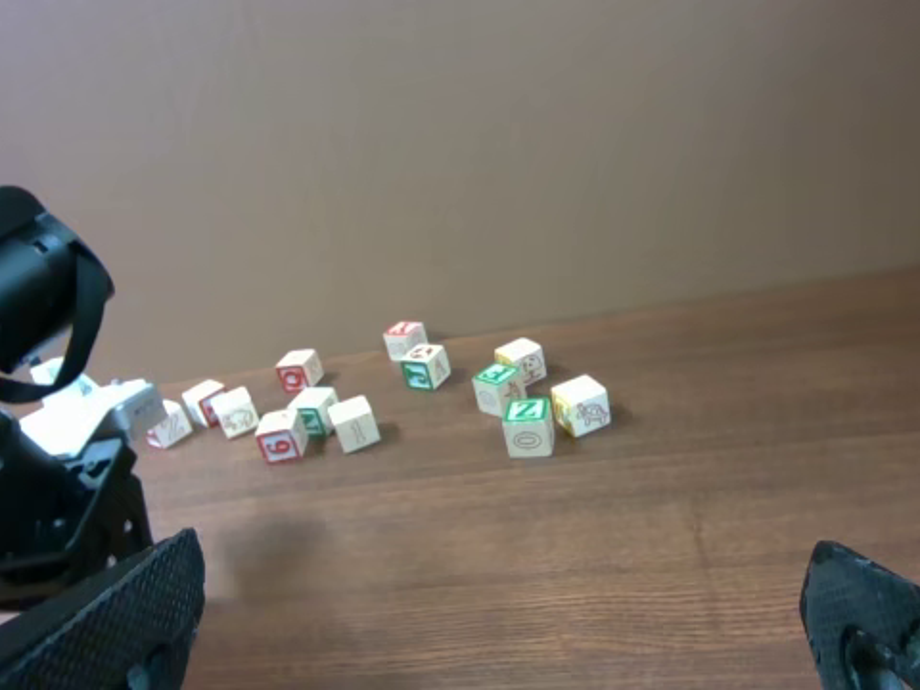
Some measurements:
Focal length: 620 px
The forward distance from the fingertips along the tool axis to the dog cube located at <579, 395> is 313 millimeters.
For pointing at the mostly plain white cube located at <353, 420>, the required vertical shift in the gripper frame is down.
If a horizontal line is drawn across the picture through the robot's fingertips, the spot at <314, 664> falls below it.
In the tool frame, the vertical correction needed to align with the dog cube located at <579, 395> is 145 millimeters down.
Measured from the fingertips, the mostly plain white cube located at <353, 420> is 400 millimeters away.
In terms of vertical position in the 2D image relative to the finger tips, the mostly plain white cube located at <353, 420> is further up.
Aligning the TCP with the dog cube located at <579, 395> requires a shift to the right.
